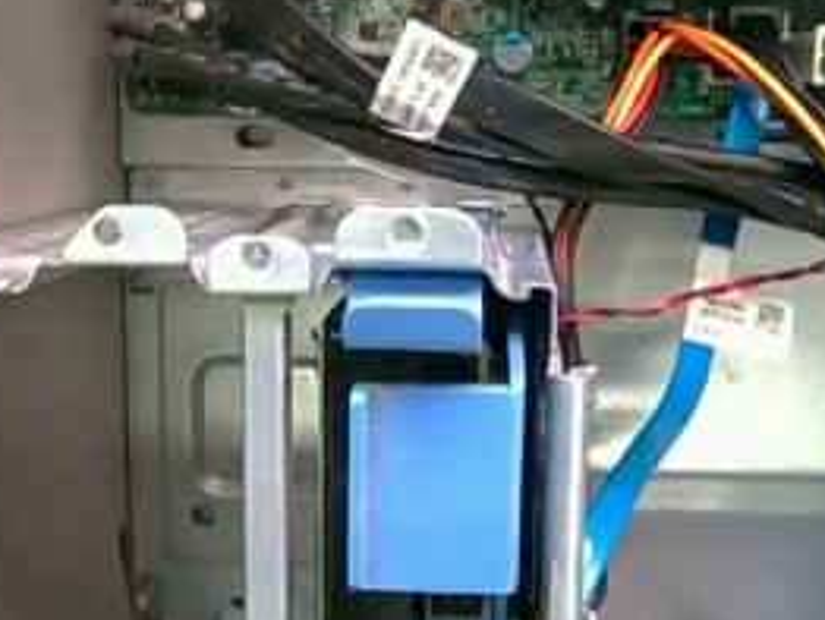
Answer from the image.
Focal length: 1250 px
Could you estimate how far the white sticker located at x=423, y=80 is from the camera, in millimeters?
213 millimeters from the camera.
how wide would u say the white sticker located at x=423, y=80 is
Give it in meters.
Looks like 0.013 meters.
